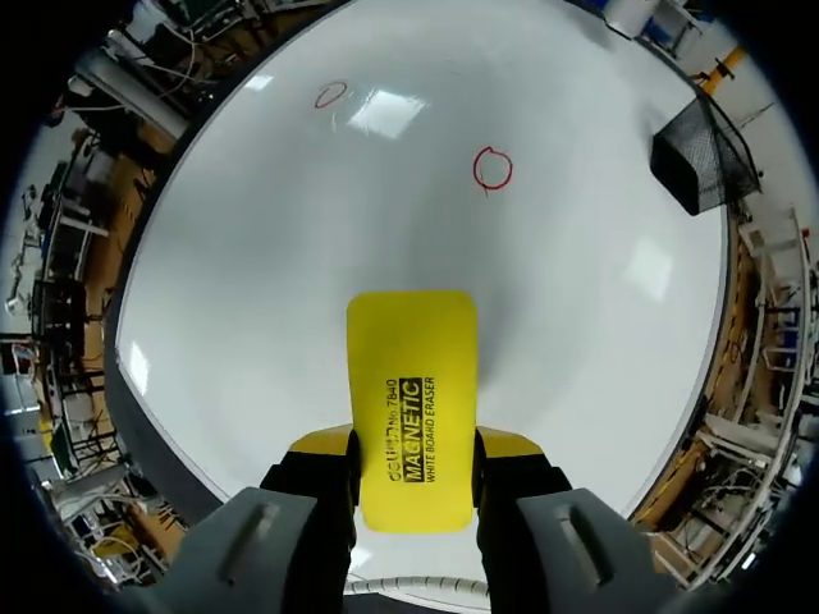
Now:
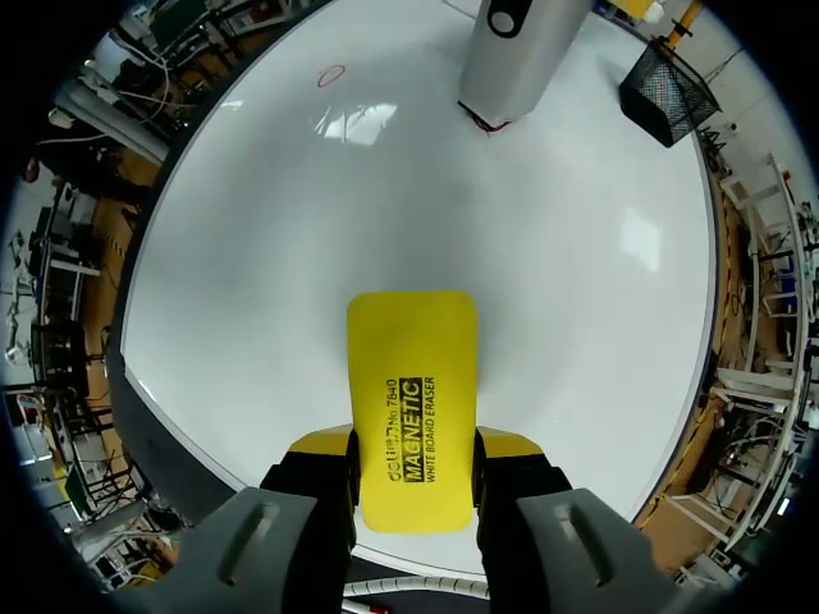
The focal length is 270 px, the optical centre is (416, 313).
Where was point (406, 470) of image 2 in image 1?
moved
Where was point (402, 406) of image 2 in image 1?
moved
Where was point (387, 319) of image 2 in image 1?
moved
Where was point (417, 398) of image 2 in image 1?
moved
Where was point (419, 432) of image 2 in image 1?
moved
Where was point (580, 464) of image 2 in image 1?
hidden
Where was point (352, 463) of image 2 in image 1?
on the gripper
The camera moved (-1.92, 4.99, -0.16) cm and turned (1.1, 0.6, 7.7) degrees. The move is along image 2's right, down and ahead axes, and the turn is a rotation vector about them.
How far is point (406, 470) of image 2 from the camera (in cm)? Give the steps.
In image 1: it moved, so can't triangulate
Depth ≈ 9.1 cm
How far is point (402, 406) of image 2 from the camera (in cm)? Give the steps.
In image 1: it moved, so can't triangulate
Depth ≈ 9.3 cm
